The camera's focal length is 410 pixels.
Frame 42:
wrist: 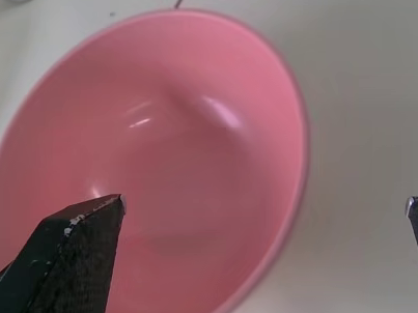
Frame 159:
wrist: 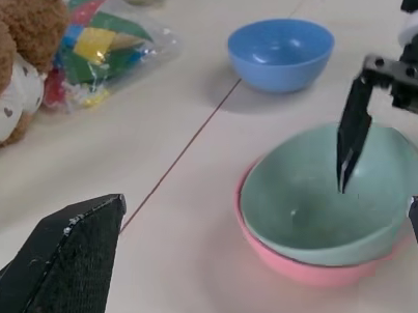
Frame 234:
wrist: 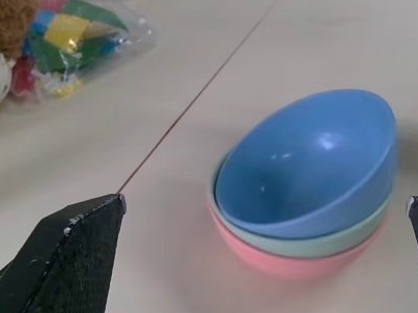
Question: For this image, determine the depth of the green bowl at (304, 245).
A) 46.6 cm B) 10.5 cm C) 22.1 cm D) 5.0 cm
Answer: C) 22.1 cm

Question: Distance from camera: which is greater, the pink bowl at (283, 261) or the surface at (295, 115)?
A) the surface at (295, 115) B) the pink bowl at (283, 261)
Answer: A) the surface at (295, 115)

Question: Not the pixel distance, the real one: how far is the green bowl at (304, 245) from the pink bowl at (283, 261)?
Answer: 1.8 cm

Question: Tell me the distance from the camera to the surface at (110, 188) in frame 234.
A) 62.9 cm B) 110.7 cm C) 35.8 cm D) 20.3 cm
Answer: C) 35.8 cm

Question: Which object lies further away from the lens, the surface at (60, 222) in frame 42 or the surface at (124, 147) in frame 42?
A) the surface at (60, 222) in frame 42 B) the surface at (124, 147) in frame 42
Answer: B) the surface at (124, 147) in frame 42

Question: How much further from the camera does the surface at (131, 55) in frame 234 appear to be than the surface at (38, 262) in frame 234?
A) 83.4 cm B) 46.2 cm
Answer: B) 46.2 cm

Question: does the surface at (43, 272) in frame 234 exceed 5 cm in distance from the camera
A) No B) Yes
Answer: B) Yes

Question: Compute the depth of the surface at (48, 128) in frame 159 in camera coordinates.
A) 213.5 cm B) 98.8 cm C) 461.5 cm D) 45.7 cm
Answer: D) 45.7 cm

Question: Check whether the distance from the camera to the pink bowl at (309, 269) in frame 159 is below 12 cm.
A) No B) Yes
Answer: A) No

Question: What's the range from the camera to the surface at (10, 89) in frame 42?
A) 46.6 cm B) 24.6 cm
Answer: B) 24.6 cm

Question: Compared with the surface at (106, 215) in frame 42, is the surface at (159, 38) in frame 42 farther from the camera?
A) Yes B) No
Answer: A) Yes

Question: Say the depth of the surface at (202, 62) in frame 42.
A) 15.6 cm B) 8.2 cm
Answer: A) 15.6 cm

